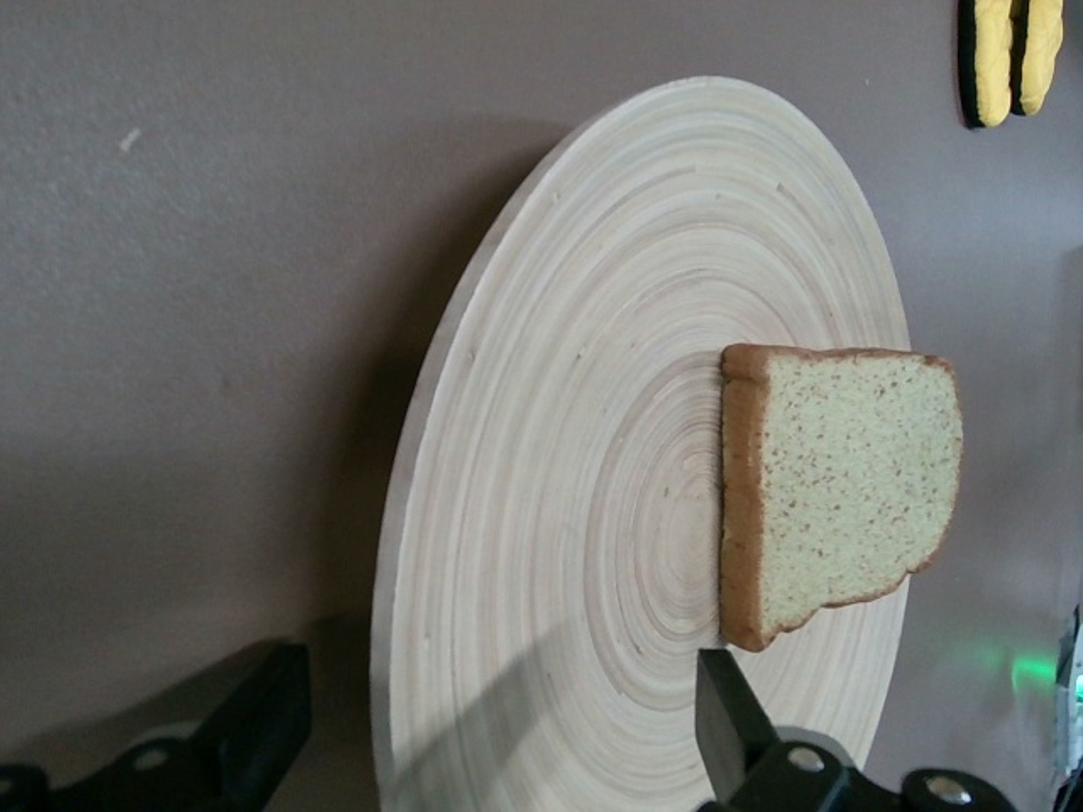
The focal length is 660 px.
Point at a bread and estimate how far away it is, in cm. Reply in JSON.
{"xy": [840, 438], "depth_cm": 26.3}
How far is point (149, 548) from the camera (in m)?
0.13
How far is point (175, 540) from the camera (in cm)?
13.4
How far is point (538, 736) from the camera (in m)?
0.18
